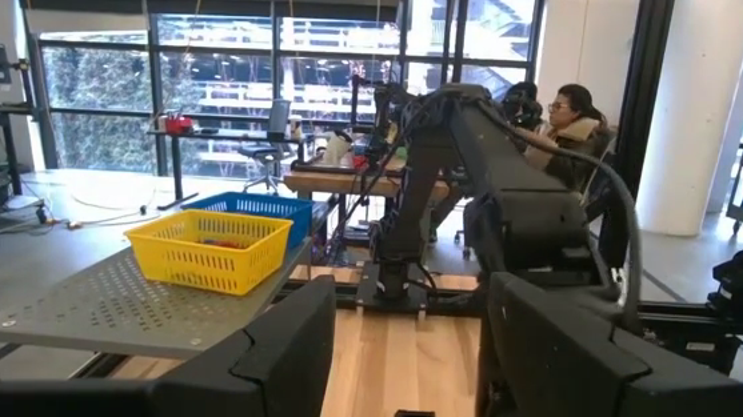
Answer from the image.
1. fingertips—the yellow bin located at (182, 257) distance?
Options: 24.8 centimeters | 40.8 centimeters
40.8 centimeters
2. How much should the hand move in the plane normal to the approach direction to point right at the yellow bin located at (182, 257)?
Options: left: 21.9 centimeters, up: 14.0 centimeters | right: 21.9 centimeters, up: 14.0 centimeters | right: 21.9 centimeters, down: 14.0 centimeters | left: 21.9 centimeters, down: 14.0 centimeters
left: 21.9 centimeters, down: 14.0 centimeters
